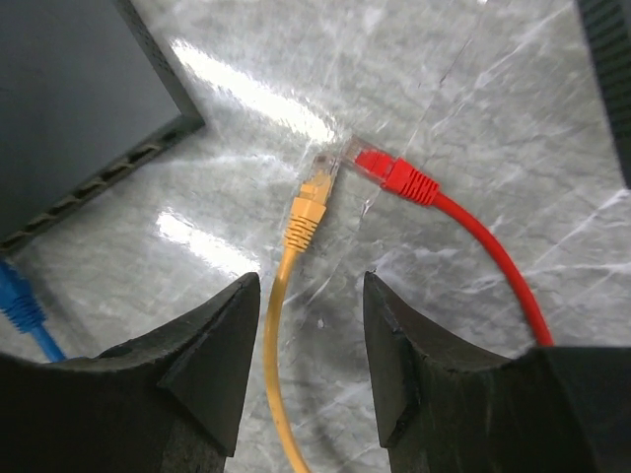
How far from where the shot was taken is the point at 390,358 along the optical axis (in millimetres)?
85

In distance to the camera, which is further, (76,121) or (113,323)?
(113,323)

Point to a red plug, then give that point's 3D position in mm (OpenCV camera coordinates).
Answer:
(388,168), at (28, -27, 162)

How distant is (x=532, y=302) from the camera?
169 millimetres

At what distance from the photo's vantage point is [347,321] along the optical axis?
0.18m

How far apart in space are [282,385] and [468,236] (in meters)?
0.11

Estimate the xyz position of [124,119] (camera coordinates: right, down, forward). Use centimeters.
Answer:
(-7.7, -4.4, 14.9)

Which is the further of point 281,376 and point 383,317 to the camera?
point 281,376

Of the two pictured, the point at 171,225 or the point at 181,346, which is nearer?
the point at 181,346

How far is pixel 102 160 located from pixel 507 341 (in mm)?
190

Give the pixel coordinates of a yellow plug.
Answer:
[312,202]

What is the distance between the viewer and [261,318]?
7.18 inches

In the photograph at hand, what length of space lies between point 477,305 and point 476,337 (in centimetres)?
1.5

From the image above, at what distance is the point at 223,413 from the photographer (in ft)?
0.32

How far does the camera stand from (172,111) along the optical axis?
148 millimetres

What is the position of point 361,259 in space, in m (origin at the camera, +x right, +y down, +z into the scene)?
(0.017, 0.011, 0.176)

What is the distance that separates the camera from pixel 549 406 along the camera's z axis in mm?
32

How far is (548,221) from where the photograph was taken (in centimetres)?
16.8

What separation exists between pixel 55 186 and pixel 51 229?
0.04 m
